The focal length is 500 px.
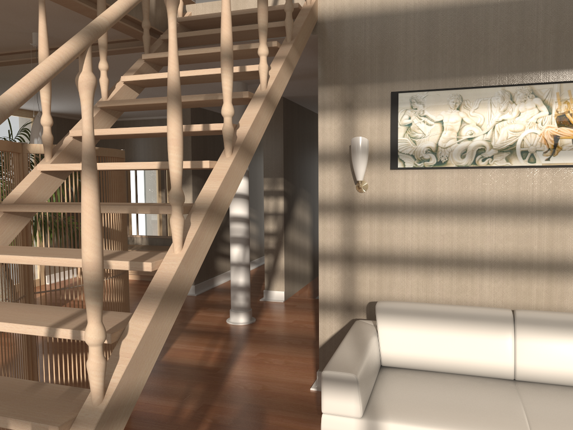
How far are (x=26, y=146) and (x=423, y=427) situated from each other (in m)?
2.34

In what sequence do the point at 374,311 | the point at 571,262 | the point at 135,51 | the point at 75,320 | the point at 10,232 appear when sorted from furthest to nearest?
the point at 135,51
the point at 374,311
the point at 571,262
the point at 10,232
the point at 75,320

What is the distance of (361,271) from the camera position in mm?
3301

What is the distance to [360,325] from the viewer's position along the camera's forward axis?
9.71 feet

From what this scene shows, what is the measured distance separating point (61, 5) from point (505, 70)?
8.70 ft

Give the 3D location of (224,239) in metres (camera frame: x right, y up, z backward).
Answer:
(-0.88, -0.36, -7.10)

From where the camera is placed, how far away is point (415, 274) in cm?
319

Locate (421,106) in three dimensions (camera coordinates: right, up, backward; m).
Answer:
(0.84, 0.68, -3.09)

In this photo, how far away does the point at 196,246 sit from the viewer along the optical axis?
173cm

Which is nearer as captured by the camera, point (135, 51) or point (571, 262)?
point (571, 262)

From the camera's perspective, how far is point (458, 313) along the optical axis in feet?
8.90

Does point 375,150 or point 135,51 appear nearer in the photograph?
point 375,150

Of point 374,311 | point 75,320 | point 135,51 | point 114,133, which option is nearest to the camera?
point 75,320

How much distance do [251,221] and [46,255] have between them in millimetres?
6301

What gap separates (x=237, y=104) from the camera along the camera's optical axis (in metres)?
2.56

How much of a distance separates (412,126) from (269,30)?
1059 millimetres

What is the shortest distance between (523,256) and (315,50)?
203 cm

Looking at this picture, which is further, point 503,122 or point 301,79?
point 301,79

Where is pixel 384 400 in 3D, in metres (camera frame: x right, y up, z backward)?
(0.47, -0.88, -2.36)

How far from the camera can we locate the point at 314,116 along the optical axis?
7.10 metres

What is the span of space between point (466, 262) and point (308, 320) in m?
2.33

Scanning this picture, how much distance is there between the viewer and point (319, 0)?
326cm

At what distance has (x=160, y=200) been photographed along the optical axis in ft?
24.8
